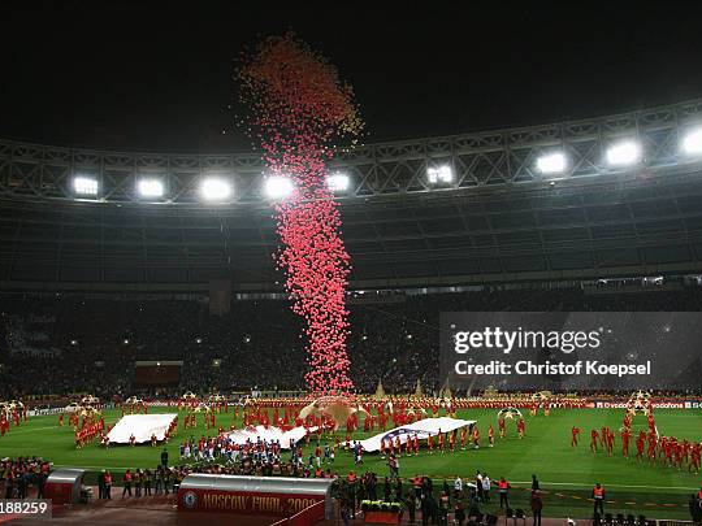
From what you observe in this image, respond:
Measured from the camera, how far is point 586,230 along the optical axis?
198 feet

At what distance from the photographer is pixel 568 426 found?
44940mm

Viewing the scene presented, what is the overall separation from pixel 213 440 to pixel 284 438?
3918 millimetres

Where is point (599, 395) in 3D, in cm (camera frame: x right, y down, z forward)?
(2096, 1117, 6009)

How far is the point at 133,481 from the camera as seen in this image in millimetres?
27547

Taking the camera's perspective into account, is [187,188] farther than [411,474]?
Yes

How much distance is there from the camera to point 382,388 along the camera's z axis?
218ft

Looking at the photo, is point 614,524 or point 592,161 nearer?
point 614,524

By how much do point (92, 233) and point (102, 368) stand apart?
15.8m

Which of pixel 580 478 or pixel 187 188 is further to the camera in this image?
pixel 187 188

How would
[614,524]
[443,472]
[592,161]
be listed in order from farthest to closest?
[592,161], [443,472], [614,524]

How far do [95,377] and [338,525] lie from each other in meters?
55.8

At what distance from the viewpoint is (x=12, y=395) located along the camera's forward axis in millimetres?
65424

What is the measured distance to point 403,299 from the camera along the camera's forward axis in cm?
7402

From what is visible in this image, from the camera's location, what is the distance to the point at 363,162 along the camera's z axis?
51181 mm

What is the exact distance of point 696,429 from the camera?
136 ft

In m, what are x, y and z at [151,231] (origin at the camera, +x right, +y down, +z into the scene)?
(-18.11, -2.83, 65.76)

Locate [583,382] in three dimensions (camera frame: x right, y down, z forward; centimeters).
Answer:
(1978, 1020, 6086)

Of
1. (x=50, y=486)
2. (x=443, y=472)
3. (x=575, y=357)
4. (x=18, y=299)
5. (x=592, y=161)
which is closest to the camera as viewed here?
(x=50, y=486)

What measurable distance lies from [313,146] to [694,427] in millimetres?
28019

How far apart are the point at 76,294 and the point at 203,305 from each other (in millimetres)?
12653

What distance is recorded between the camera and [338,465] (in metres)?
32.8

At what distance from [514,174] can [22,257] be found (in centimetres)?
4476
